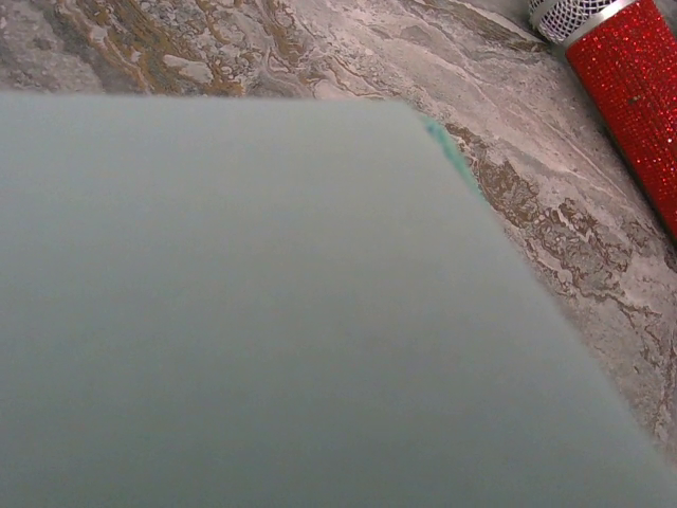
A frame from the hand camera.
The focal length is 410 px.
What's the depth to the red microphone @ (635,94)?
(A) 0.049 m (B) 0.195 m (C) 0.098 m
B
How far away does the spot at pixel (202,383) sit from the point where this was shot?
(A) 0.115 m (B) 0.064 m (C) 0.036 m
A
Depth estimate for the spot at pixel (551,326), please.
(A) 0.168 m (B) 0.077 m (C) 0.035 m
A
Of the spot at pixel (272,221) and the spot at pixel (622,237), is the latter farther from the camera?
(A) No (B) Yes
B
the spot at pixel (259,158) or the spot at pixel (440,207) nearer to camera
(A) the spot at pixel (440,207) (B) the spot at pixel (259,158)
B
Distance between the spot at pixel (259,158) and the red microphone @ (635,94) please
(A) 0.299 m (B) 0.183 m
B
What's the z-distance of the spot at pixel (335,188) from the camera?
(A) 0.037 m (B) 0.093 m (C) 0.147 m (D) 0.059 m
C
